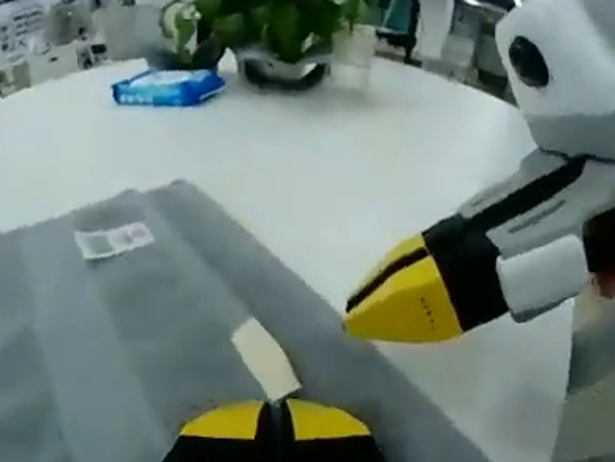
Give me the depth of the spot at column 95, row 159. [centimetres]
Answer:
Around 30.0 centimetres
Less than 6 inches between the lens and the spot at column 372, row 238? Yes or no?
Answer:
No
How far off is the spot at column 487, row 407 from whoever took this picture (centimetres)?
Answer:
Around 14.8 centimetres
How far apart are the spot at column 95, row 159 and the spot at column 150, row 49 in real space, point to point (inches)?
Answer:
Around 14.4 inches
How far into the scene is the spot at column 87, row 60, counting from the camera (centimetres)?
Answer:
Around 212.3 centimetres
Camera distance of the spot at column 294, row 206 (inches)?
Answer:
Around 10.7 inches
